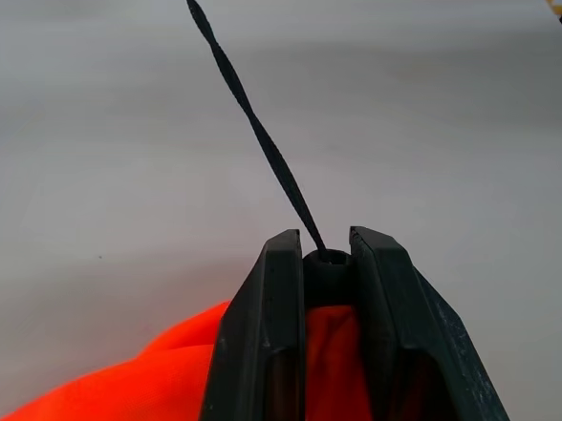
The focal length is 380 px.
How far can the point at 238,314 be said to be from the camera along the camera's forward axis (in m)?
0.07

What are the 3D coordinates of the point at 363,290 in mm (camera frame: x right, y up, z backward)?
(17, -16, -77)

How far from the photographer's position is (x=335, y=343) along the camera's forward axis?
0.08 m

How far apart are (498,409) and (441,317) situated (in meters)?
0.02

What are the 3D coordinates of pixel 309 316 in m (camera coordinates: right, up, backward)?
(0.006, -0.023, -0.083)

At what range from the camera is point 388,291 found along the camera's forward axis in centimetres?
6.7

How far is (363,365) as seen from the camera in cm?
7.5

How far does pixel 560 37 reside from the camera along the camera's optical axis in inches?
8.54

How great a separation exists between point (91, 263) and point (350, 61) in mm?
160

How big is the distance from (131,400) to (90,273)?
2.38 inches

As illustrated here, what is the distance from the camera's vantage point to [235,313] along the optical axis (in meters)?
0.07

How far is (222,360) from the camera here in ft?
0.20

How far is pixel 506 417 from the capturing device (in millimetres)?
53

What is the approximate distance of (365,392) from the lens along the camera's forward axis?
0.08 meters

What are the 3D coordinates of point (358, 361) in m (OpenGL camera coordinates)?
(0.016, -0.031, -0.077)
